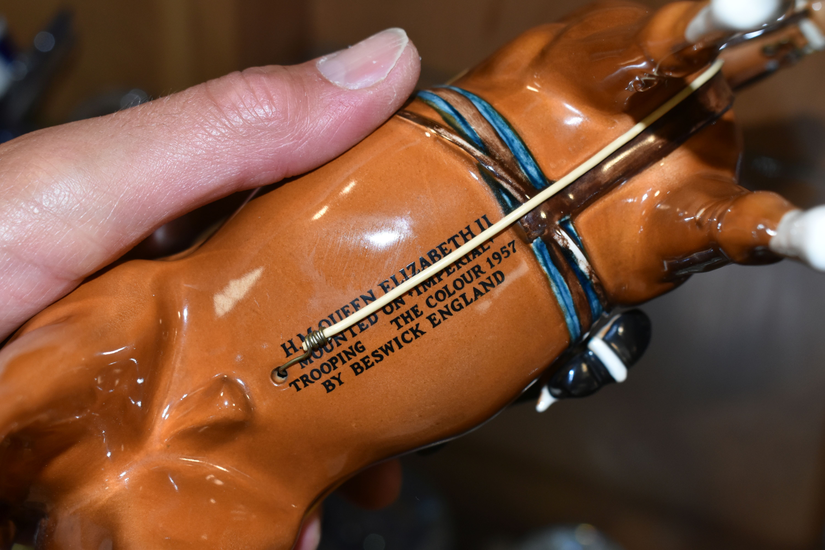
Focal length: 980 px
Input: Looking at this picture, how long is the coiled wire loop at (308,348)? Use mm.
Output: 14 millimeters.
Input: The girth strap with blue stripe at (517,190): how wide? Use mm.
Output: 11 millimeters.
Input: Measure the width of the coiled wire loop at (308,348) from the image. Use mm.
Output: 3 millimeters.
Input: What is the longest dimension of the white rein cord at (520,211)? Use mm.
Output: 101 millimeters.
